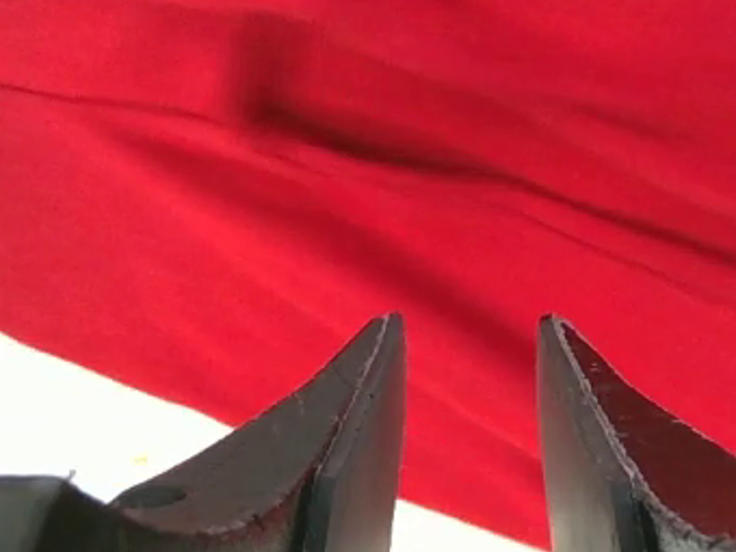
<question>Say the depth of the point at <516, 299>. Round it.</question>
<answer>It's 0.24 meters away.</answer>
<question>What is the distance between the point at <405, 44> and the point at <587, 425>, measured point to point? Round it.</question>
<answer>Estimated: 0.14 meters.</answer>
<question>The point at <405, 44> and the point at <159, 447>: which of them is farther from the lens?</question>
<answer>The point at <159, 447>, by depth.</answer>
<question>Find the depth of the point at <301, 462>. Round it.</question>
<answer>It's about 0.09 meters away.</answer>
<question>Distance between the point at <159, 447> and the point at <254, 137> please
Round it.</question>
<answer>Looks like 0.14 meters.</answer>
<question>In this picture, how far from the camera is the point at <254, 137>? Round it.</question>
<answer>0.24 meters from the camera.</answer>
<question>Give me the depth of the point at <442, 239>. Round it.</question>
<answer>Roughly 0.24 meters.</answer>
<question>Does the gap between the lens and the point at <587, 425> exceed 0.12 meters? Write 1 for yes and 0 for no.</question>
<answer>0</answer>
